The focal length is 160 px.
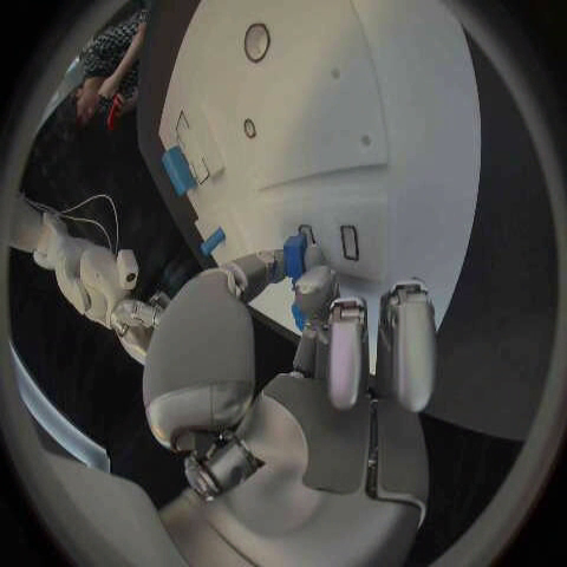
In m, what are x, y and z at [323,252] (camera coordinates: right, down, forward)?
(0.031, -0.021, 0.132)

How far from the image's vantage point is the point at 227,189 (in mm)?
172

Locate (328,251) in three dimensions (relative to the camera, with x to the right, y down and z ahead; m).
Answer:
(0.035, -0.021, 0.128)

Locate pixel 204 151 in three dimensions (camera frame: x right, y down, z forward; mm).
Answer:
(-85, -111, 135)

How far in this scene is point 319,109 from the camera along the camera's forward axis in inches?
2.68

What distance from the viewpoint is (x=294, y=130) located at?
84mm

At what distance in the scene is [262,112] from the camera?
0.286ft

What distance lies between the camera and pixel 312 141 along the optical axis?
0.271ft

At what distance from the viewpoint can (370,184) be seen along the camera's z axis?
80 millimetres

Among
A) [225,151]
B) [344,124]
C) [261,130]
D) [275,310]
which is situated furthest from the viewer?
[275,310]

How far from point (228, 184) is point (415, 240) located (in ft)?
0.602

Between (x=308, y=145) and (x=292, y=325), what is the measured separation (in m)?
0.249

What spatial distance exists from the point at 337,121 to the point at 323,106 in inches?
0.40

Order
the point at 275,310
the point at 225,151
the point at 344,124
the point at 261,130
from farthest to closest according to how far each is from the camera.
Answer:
the point at 275,310 > the point at 225,151 > the point at 261,130 > the point at 344,124

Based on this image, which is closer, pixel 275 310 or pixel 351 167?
pixel 351 167

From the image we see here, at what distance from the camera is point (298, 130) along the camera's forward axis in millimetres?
83

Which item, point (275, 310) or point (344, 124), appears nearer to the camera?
point (344, 124)

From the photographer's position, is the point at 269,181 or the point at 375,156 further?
the point at 269,181

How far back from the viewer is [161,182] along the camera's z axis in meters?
0.361

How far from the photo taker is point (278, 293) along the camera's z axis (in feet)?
0.834

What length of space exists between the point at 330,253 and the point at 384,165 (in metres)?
0.070

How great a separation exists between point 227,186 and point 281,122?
0.348 ft
